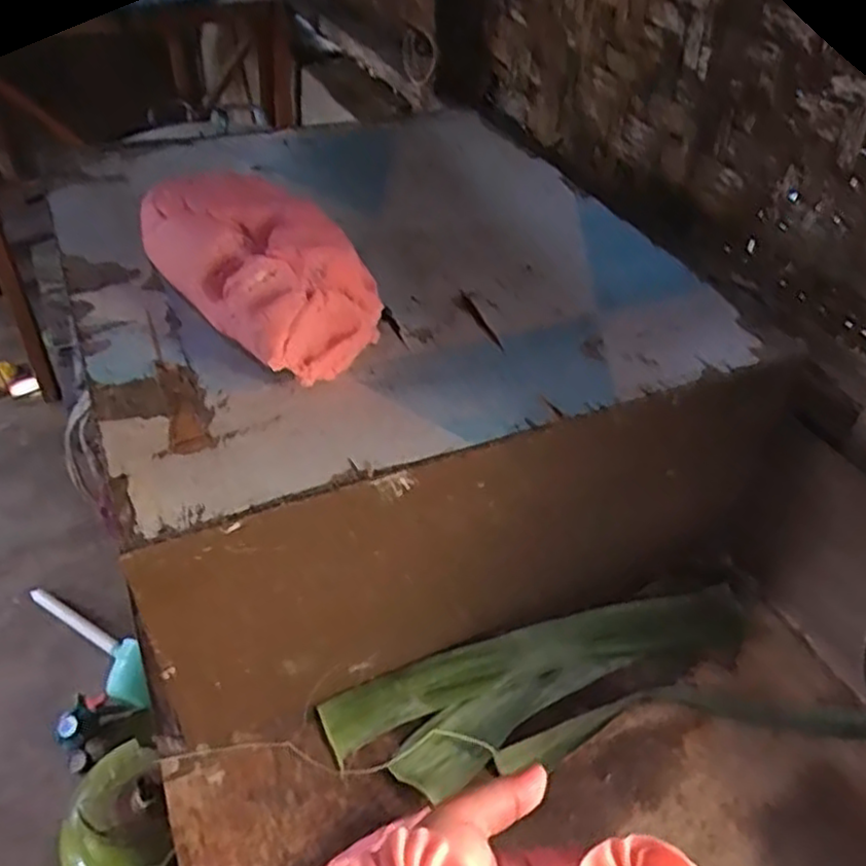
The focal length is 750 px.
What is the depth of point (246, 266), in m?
0.521
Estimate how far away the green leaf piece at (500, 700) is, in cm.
63.3
